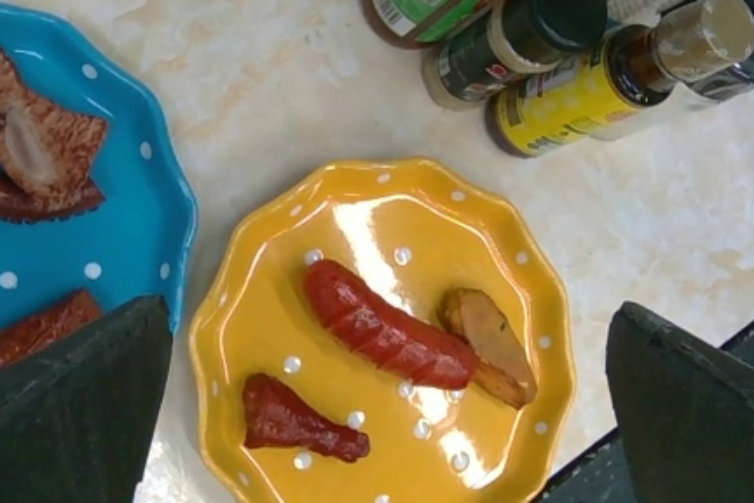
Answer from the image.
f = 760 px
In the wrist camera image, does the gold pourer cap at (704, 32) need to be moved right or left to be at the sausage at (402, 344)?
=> left
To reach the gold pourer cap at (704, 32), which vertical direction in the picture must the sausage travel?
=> up
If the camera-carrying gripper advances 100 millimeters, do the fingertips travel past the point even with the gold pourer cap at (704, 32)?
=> nope
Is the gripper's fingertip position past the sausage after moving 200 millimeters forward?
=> yep
